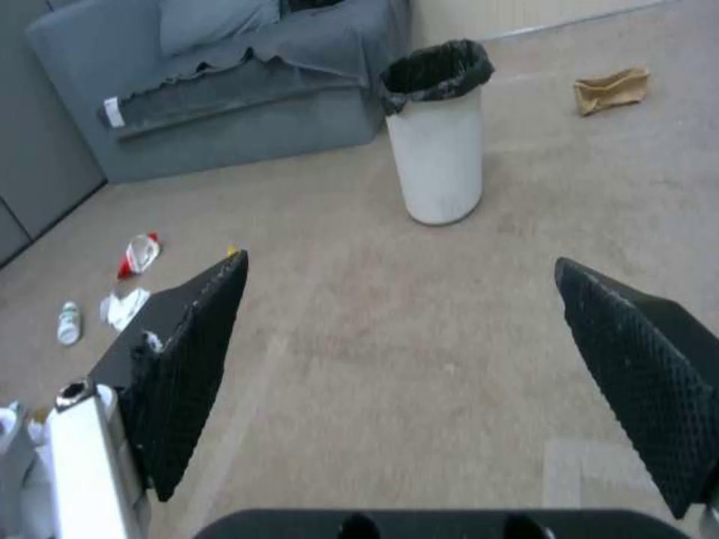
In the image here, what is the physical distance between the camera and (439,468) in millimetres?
538

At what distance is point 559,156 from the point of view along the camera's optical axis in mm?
951

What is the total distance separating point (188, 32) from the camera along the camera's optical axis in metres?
1.692

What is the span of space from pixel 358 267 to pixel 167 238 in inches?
30.59

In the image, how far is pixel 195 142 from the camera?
60.24 inches

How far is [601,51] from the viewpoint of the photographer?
1288mm

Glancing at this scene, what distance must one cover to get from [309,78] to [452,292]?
79.3 centimetres

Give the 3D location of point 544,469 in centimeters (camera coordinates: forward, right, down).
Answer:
(50.1, 25.3, 20.0)

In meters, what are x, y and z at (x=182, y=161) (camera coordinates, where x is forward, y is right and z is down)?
(1.607, -0.778, -0.375)

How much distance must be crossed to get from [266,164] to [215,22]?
61.3cm

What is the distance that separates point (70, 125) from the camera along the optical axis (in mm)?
1692

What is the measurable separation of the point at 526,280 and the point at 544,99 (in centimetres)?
67.4

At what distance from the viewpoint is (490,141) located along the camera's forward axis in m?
1.091

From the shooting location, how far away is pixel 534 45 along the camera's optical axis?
4.877 feet

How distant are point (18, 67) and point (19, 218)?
1.563 feet

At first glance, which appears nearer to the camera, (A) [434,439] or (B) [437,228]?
(A) [434,439]

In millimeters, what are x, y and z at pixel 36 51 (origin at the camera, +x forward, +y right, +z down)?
(1548, -1374, -715)

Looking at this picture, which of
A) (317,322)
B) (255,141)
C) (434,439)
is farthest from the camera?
(255,141)

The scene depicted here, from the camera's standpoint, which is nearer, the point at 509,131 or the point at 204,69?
the point at 509,131

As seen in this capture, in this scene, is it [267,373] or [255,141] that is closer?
[267,373]

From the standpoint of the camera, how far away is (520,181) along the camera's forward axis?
0.925 meters

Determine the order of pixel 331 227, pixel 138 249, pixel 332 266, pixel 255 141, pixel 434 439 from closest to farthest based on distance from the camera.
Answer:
pixel 434 439 → pixel 332 266 → pixel 331 227 → pixel 138 249 → pixel 255 141

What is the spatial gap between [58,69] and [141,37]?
367 mm
